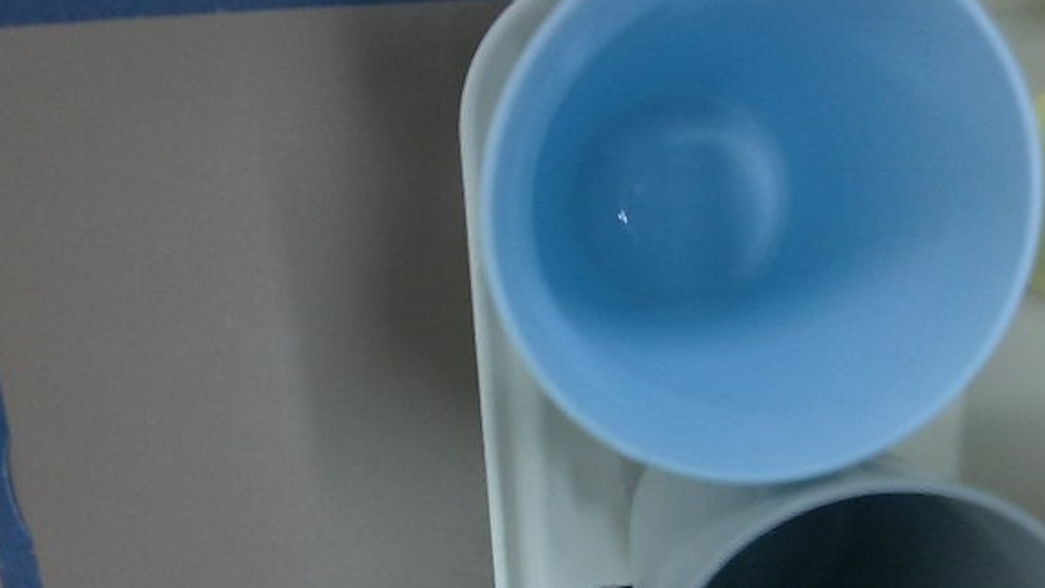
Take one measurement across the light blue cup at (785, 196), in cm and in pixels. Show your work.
Physical size ≈ 7.5 cm
Edges: (484, 196), (1040, 196)
Apparent size = 1040 - 484 = 556 px
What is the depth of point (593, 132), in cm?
18.4
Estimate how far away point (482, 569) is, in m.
0.21
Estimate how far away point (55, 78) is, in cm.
18.4
